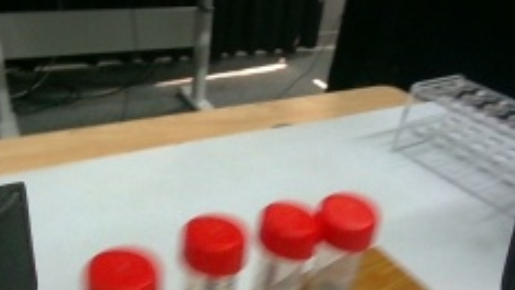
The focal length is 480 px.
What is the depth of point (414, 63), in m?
1.325
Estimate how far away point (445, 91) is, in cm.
46.4
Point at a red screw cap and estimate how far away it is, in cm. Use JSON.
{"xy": [290, 233], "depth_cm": 15.3}
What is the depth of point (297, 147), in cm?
48.4
